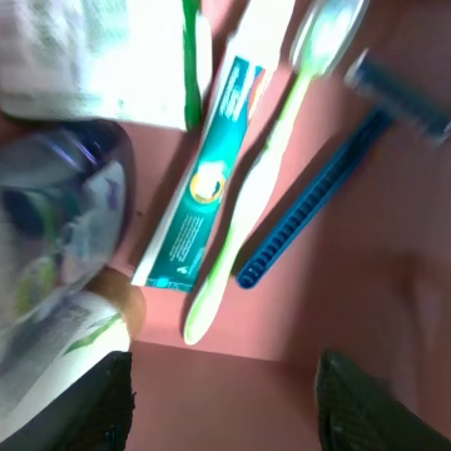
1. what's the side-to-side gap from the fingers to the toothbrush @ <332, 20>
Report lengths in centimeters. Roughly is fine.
right: 5 centimeters
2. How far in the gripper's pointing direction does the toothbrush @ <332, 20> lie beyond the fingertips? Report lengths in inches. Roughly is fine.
4 inches
